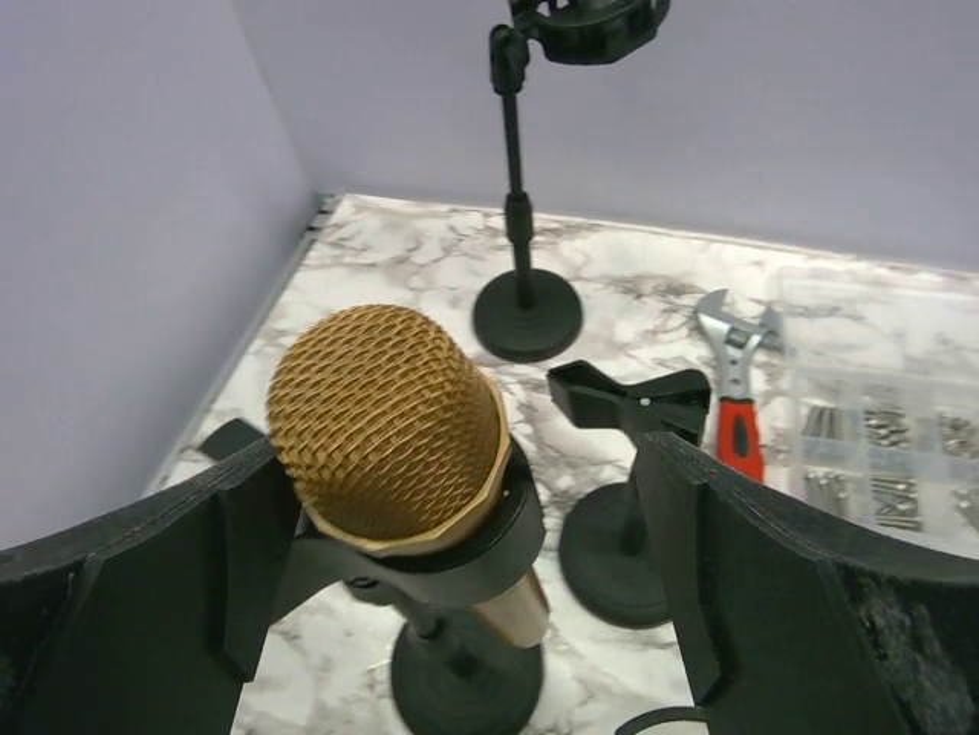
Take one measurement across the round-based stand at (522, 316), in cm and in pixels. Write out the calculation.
Real size ≈ 10.5 cm
Opposite edges: (473, 316), (582, 316)
Apparent size = 582 - 473 = 109 px
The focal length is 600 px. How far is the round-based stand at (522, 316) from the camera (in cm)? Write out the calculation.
Depth = focal length × real size / apparent size = 600 × 10.5 / 109 = 57.8 cm
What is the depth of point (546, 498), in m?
0.493
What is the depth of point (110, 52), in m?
0.471
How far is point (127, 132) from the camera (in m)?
0.498
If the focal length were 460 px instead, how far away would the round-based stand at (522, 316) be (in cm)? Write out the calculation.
Depth = focal length × real size / apparent size = 460 × 10.5 / 109 = 44.3 cm
